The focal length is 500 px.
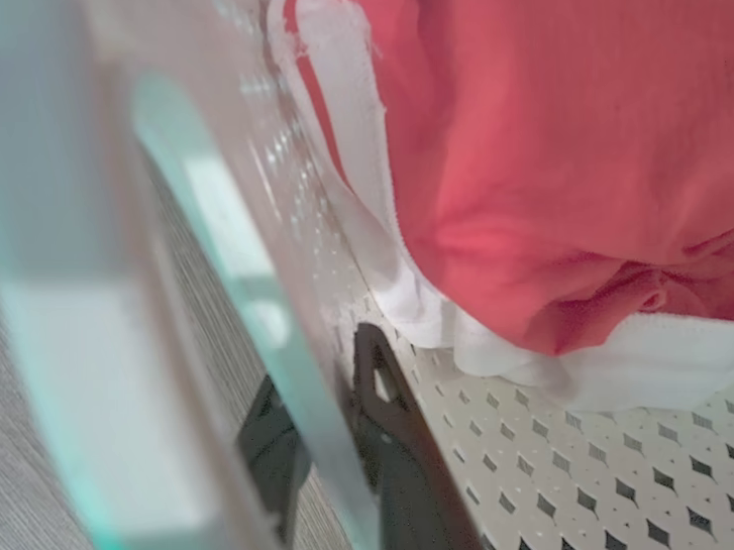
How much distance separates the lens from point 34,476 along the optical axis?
0.320m

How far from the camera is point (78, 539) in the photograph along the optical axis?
344 mm

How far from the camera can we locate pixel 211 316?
10.59 inches

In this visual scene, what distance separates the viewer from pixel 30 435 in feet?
1.024

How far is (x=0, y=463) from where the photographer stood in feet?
1.027
